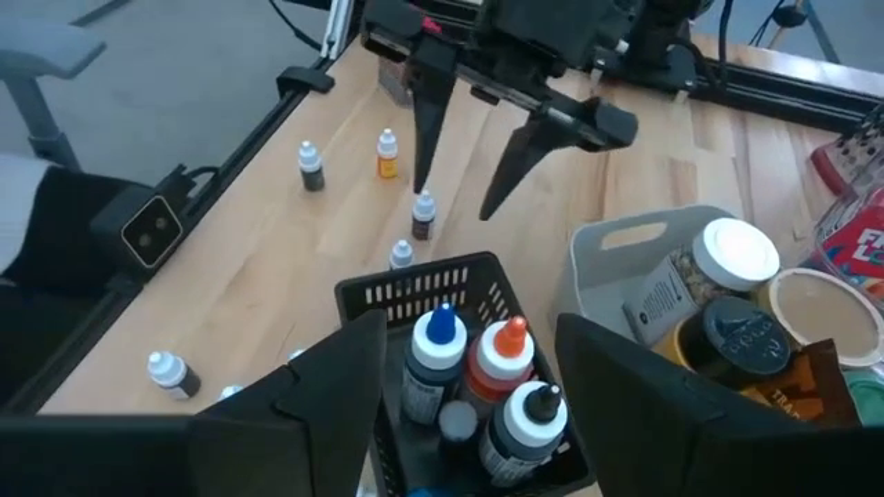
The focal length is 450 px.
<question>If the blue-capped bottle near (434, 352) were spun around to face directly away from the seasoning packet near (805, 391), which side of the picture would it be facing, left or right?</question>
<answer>left</answer>
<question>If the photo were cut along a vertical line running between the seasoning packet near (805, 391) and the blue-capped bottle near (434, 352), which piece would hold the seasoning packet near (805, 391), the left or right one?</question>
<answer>right</answer>
